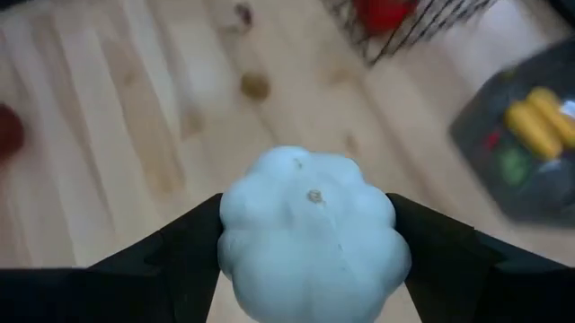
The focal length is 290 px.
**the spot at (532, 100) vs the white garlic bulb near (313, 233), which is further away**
the spot at (532, 100)

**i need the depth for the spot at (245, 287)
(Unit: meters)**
0.07 m

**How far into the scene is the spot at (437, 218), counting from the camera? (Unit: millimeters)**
82 mm

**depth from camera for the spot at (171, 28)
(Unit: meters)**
0.36 m

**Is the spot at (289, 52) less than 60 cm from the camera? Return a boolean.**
true

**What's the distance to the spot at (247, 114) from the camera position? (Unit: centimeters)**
32 cm

